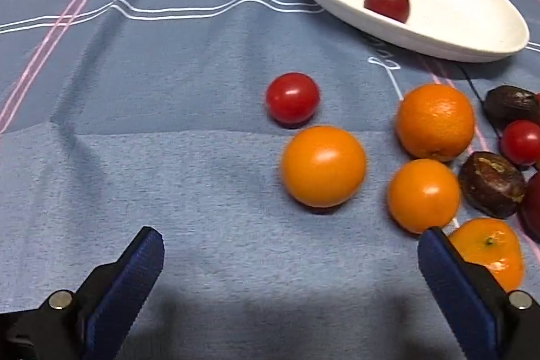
depth from camera, the orange at 422,194 vs the white plate at 461,18: closer
Judged by distance to the camera, the white plate at 461,18 versus the red tomato at 293,93 is farther.
Along the image's vertical axis, the red tomato at 293,93 is displaced from the white plate at 461,18 in this direction: down.
If the orange at 422,194 were picked up and set down at the red tomato at 293,93, it would have traveled across the image to the left.
In the image, the red tomato at 293,93 is, relative to the white plate at 461,18, on the left.
Considering only the image's vertical axis, the way the white plate at 461,18 lies from the orange at 422,194 is up.
